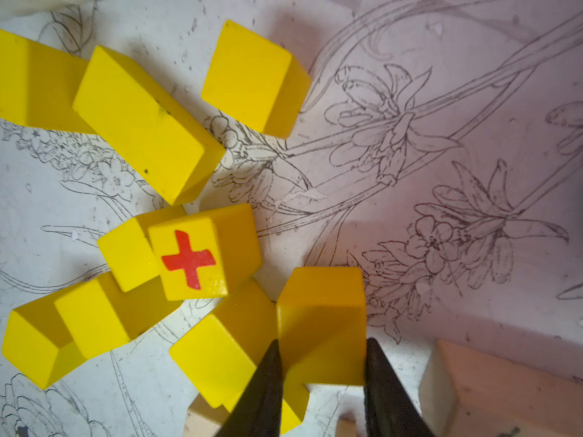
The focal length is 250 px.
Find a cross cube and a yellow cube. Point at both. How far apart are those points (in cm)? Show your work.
Cross cube: at (190, 261), depth: about 9.0 cm
Yellow cube: at (320, 303), depth: about 8.2 cm
Difference in the image plane: about 4.9 cm
Depth difference = 9.0 - 8.2 = 0.8 cm
Straight-line distance = sqrt(difference in the image plane^2 + depth difference^2) = sqrt(4.9^2 + 0.8^2) = 5.0 cm
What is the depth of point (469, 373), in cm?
9.0
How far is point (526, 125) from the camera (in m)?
0.088
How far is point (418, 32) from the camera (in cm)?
8.9
